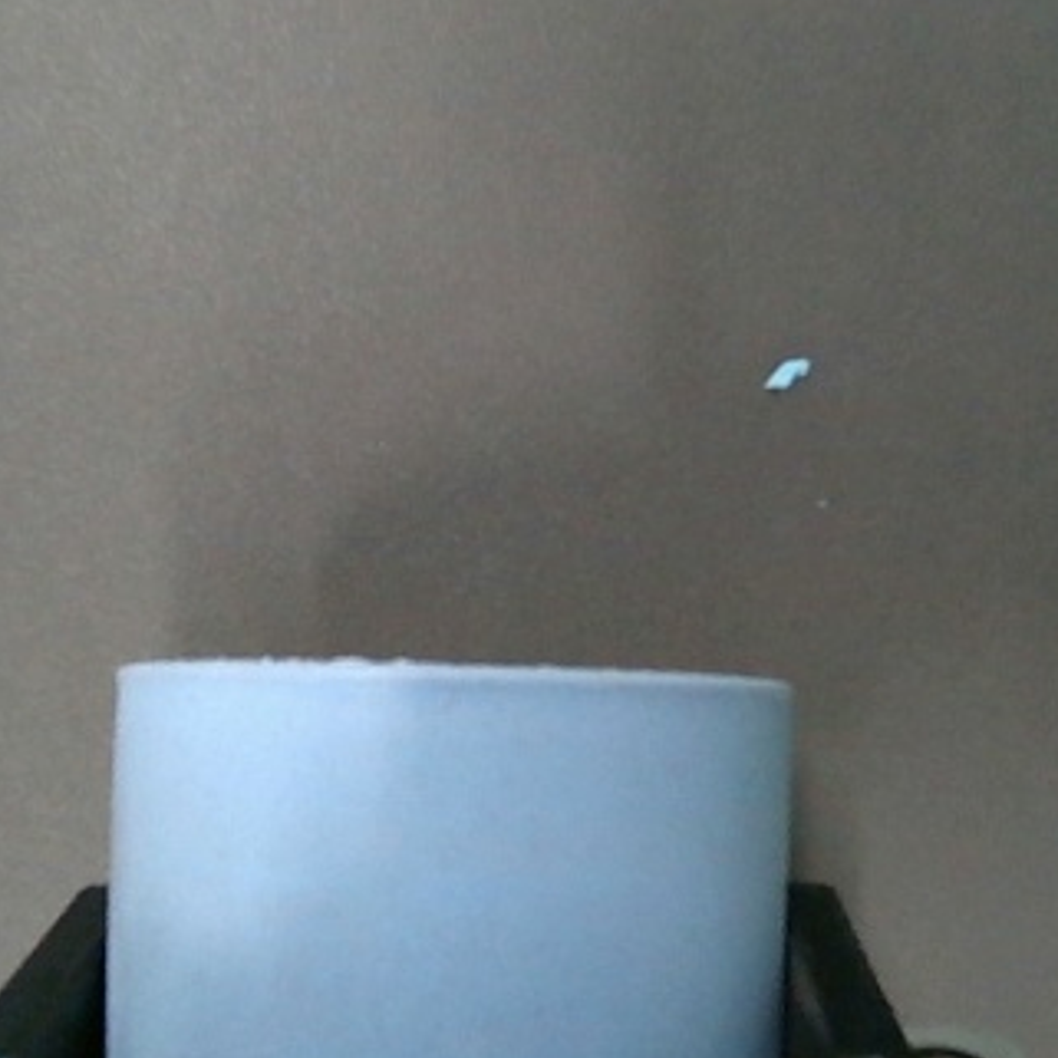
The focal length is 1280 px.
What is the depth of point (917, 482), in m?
0.198
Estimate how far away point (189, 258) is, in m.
0.201
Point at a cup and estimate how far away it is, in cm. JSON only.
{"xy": [446, 947], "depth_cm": 11.8}
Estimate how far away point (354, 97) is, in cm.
20.4
